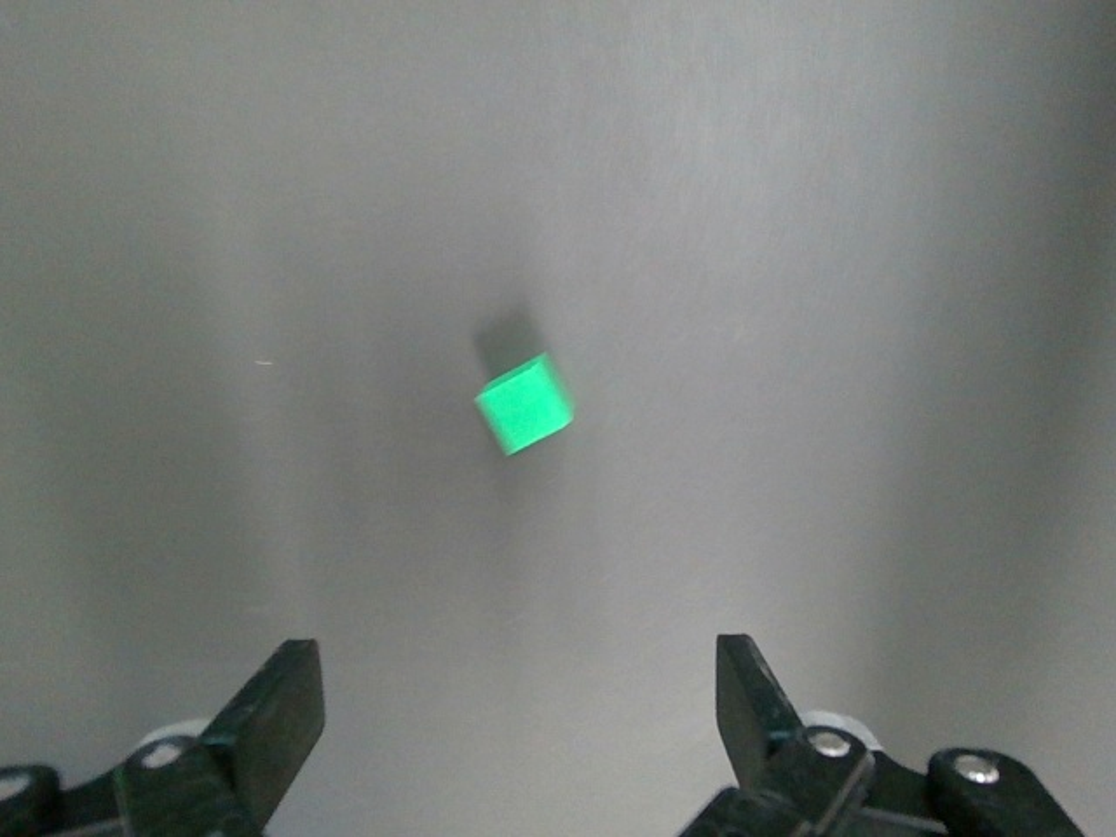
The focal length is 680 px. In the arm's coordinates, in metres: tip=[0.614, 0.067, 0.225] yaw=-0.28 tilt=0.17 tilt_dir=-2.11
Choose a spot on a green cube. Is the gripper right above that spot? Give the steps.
Green cube: pixel (525, 405)
Spot straight below the gripper: (562, 435)
Gap right in the picture ~ -0.017 m
Gap up in the picture ~ 0.024 m
Picture right, in the arm's axes = (cos(yaw), sin(yaw)) = (cos(-0.28), sin(-0.28)) = (0.961, -0.276)
Picture up, in the arm's axes = (-sin(yaw), cos(yaw)) = (0.276, 0.961)
Move = gap right * picture right + gap up * picture up = -0.017 * (0.961, -0.276) + 0.024 * (0.276, 0.961) = (-0.010, 0.028) m
Target = tip + move = (0.614, 0.067) + (-0.010, 0.028) = (0.604, 0.095) m
Distance to move = sqrt((-0.010)**2 + 0.028**2) = 0.030 m
Lined up (within 0.02 m)? 0.030 >= 0.02, so no
